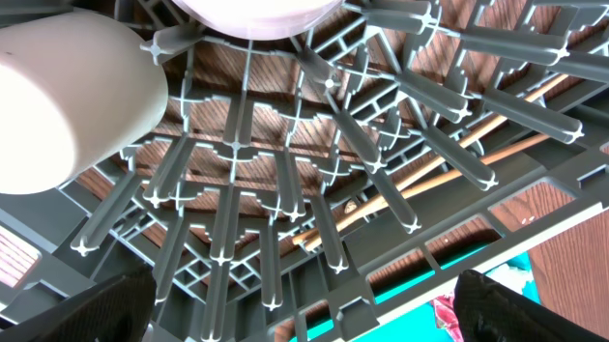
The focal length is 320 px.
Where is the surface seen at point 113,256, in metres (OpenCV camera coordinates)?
(-0.153, 0.069, 0.251)

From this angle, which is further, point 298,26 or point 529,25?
point 529,25

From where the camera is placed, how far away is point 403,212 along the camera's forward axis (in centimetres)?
19.9

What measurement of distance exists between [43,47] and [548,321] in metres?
0.180

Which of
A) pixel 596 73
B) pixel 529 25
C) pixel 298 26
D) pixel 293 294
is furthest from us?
pixel 293 294

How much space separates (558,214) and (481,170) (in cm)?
6.6

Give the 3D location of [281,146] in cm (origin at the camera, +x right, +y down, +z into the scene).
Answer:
(-1.8, -2.0, 25.6)

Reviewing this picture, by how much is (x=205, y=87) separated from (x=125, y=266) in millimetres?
163

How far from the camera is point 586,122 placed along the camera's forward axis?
244mm

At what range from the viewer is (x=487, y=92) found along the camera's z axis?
23.7 centimetres

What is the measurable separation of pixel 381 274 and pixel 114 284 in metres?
0.307

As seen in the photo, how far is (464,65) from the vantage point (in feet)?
0.790

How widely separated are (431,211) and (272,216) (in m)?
0.133

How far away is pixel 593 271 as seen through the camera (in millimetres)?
391

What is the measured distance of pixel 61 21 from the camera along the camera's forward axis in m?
0.144

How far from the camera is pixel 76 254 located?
22.2 centimetres

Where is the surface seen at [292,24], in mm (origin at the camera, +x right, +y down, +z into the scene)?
(-6, -72, 153)

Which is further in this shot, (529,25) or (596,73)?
(529,25)

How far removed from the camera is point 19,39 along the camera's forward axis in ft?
0.393

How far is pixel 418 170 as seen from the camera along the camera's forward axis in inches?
10.29

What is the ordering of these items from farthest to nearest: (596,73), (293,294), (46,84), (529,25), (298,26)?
(293,294)
(529,25)
(596,73)
(298,26)
(46,84)

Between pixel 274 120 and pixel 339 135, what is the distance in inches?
2.07

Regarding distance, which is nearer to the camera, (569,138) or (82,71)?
(82,71)
